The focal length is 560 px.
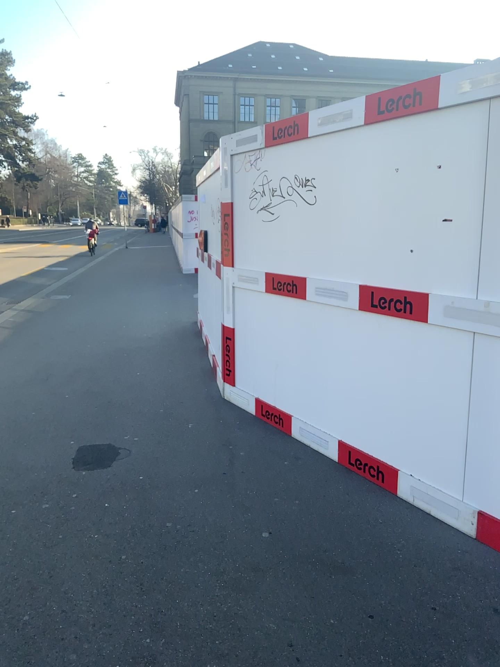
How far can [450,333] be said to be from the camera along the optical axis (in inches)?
105

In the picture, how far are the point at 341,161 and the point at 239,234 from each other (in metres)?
1.24

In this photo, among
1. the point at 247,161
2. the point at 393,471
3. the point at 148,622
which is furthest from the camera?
the point at 247,161

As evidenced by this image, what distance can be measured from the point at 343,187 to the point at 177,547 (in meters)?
2.10

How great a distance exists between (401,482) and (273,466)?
0.79 m

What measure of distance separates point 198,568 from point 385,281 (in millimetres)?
1711

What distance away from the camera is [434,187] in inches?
103

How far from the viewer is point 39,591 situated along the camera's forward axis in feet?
7.46

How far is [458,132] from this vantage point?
97.6 inches

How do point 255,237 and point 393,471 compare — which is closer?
point 393,471

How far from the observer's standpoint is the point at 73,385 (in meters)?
4.81

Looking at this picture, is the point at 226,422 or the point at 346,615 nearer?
the point at 346,615

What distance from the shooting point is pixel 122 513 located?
2.86m

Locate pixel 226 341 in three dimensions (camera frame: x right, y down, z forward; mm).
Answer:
(-184, 125, 4582)

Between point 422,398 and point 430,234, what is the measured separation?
0.83 m

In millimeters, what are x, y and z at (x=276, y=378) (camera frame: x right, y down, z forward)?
(197, 375, 4051)

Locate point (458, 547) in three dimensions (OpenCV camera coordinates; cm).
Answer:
(96, 101, 255)

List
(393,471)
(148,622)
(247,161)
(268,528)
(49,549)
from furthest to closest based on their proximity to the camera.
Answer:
(247,161), (393,471), (268,528), (49,549), (148,622)

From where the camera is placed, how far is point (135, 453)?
11.8ft

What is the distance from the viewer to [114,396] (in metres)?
4.60

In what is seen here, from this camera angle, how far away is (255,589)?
89.8 inches

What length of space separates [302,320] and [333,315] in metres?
0.32
